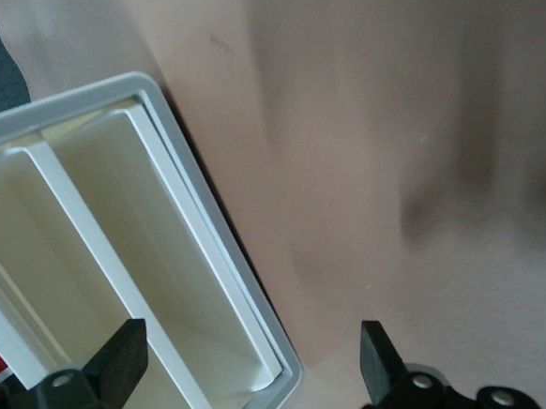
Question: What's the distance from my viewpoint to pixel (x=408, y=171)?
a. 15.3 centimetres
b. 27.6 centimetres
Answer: a

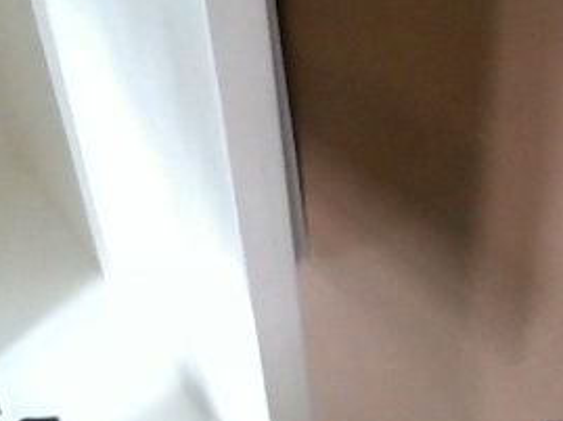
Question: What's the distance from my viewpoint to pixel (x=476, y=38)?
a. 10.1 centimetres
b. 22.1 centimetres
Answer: b

